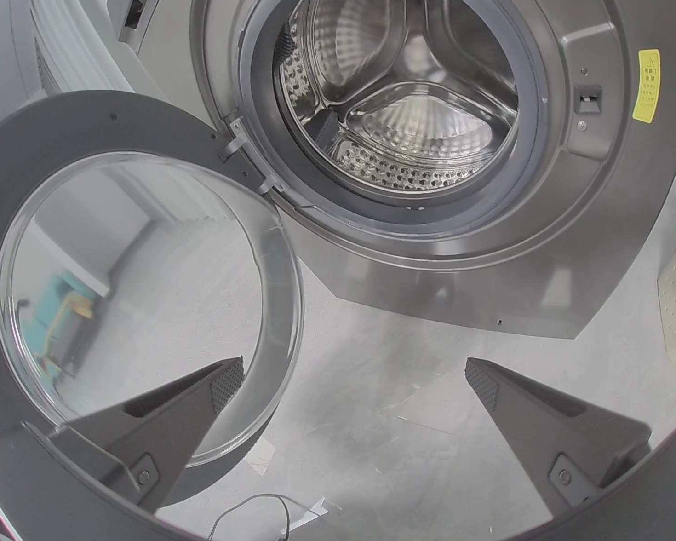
The range from the camera to point (512,187) is 6.5 in.
The nearer to the camera, of point (198,84) and point (232,335), is point (198,84).
The distance from the camera to point (468,219) is 8.7 in.
The straight-line distance between point (468,219) and point (512,187) is 2.4 in.
Depth-wise, point (341,304) exceeds point (389,445) by 10.6 in.
The depth of point (389,415) is 18.1 in.
